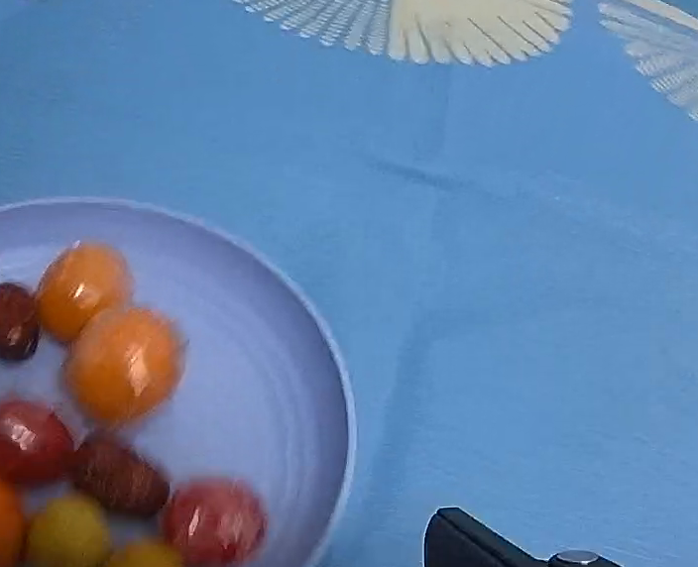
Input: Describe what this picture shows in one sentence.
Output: A pale purple plate of small red, orange, yellow and dark red tomatoes sits on a blue surface with cream fan-shaped patterns, with a black object at the bottom edge.
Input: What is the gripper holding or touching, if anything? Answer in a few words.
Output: Nothing that can be seen
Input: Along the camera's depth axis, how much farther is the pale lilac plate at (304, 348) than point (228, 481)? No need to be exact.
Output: 5 centimeters.
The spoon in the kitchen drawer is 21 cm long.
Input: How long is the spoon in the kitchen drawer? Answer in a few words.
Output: 21 cm
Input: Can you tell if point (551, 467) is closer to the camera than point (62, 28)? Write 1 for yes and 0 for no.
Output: 1
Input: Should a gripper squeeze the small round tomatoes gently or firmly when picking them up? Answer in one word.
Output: Gently
